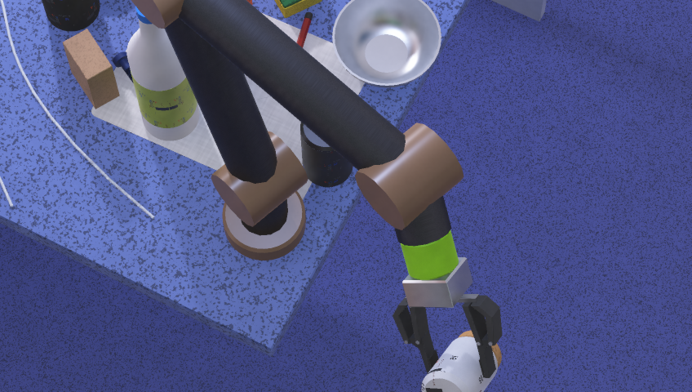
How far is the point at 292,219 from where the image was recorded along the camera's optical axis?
8.297 feet

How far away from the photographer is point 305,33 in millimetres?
2663

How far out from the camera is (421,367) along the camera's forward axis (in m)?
3.125

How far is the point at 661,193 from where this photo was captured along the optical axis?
10.621 ft

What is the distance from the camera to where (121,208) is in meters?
2.575

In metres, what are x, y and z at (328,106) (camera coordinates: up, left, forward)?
(0.096, 0.019, 2.132)

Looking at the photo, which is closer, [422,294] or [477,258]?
[422,294]

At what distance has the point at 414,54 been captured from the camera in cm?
265.2

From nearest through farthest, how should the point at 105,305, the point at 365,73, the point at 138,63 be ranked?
the point at 138,63 → the point at 365,73 → the point at 105,305

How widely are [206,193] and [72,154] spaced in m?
0.187

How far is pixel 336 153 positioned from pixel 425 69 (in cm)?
19.1

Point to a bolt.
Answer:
(122, 63)

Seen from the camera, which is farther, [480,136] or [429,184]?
[480,136]

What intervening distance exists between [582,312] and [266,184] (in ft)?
3.025

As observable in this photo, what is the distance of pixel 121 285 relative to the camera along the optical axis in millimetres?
3182

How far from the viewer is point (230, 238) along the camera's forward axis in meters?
2.528

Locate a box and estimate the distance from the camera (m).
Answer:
[91,69], 2.554 m

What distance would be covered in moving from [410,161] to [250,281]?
466 mm

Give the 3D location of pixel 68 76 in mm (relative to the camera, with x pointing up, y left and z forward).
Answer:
(160, 370, 2650)
